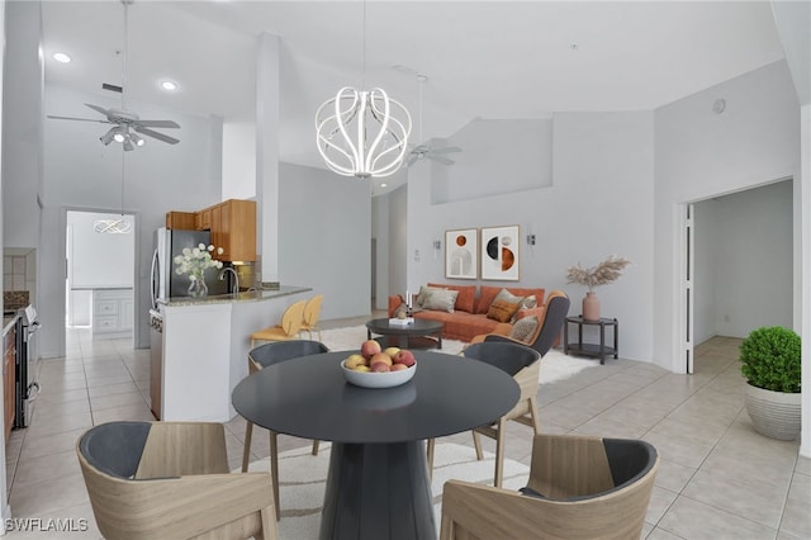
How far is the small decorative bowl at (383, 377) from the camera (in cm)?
156.6
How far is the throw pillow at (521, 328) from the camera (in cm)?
409.4
